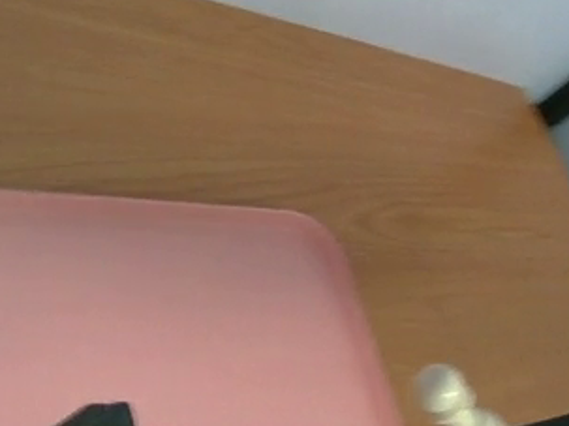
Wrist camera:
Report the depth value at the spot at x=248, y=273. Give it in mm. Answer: 446 mm
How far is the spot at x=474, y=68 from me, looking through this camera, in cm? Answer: 75.6 cm
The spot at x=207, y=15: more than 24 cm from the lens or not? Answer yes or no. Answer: yes
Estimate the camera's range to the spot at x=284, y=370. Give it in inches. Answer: 16.7 in
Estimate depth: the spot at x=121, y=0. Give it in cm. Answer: 50.9 cm
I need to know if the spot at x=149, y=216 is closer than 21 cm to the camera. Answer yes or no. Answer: no
